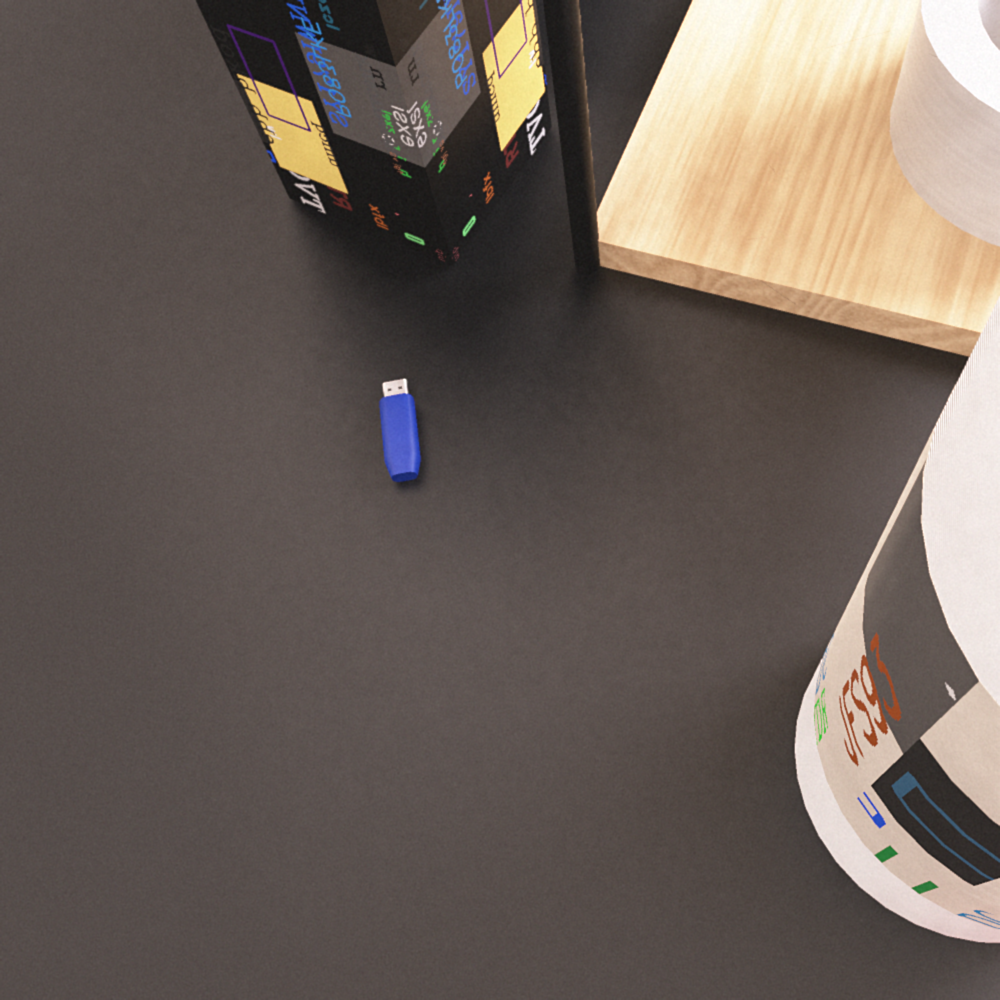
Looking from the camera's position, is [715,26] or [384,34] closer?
[384,34]

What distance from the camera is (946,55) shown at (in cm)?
29.8

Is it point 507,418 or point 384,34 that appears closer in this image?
point 384,34

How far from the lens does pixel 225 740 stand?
12.11 inches

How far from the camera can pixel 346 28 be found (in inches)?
11.20

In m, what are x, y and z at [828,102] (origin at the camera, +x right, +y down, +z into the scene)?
(0.112, -0.136, 0.358)

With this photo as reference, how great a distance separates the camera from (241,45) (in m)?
0.32

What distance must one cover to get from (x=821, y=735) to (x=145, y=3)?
408 mm

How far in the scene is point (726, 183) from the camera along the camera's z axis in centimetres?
35.0

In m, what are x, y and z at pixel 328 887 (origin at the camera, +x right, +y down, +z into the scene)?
(-0.047, 0.106, 0.286)

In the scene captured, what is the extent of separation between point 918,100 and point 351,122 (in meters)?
0.17

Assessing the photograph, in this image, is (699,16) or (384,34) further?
(699,16)

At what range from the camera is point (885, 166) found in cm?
34.4

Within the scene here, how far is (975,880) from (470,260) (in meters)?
0.25

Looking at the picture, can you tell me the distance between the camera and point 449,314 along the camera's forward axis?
0.36 meters

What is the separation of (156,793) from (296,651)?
0.06 meters

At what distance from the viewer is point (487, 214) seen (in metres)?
0.37
